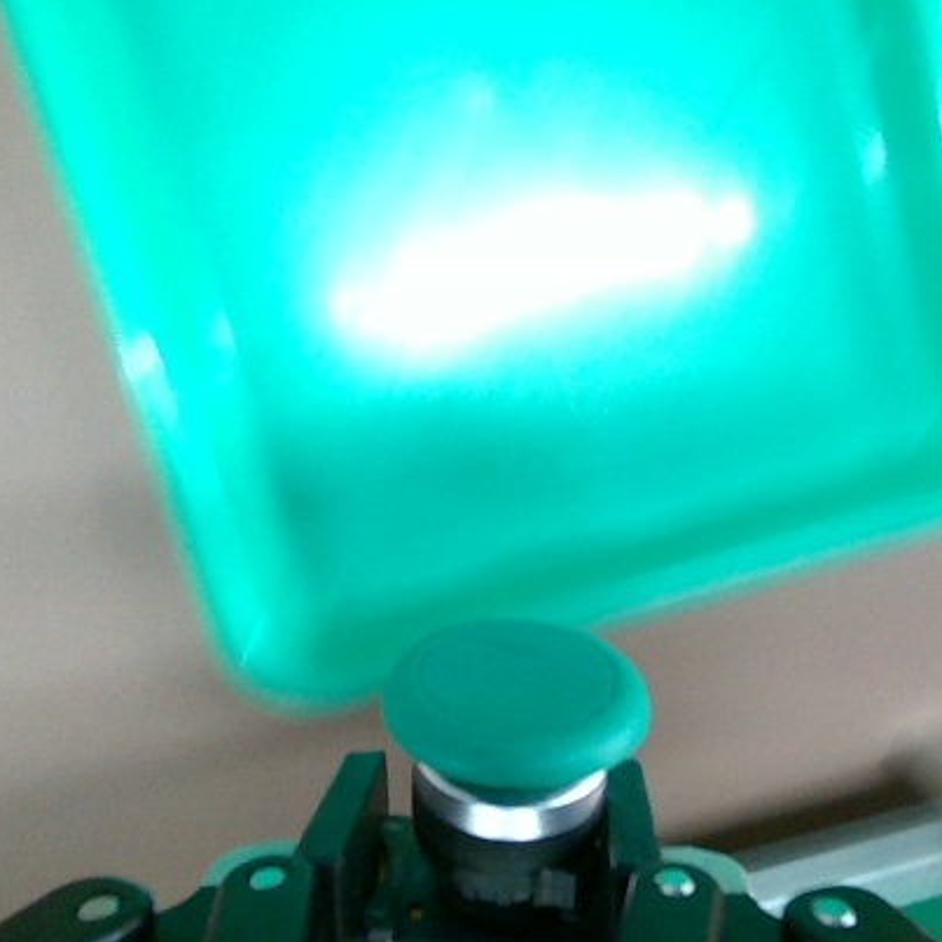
How should the green-capped button located at (x=508, y=707) be displaced, using the camera's left/right, up/down and forward/back directions, so that it sits where the green tray located at (x=548, y=262) is?
A. 0.4 cm right / 10.0 cm up / 14.5 cm forward
B. 0.4 cm right / 10.0 cm down / 14.5 cm forward
Answer:
A. 0.4 cm right / 10.0 cm up / 14.5 cm forward
is a 9 cm opening between the fingers wide enough for the green-capped button?
A. No
B. Yes
Answer:
B. Yes
